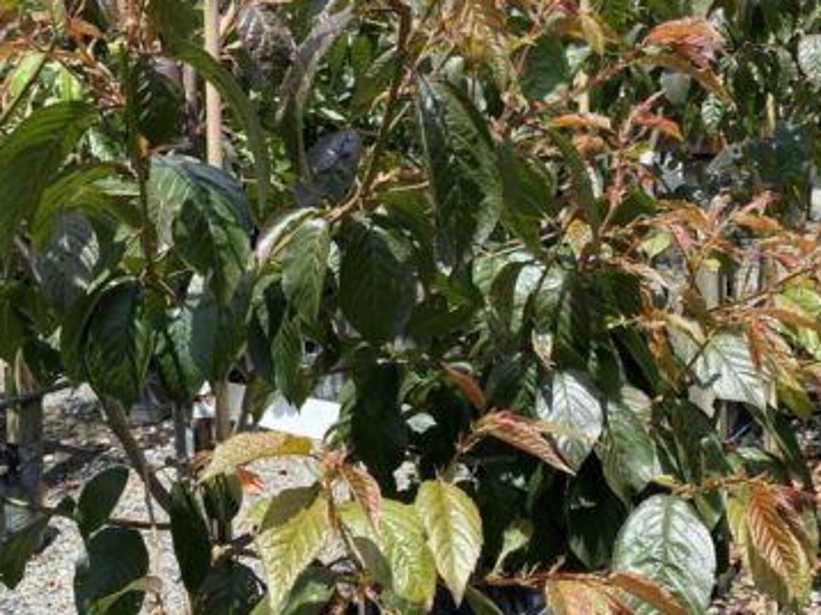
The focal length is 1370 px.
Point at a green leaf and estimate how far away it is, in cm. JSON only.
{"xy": [457, 170], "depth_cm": 103.1}
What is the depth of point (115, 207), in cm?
120.6
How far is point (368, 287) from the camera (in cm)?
112.8
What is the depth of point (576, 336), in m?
1.31
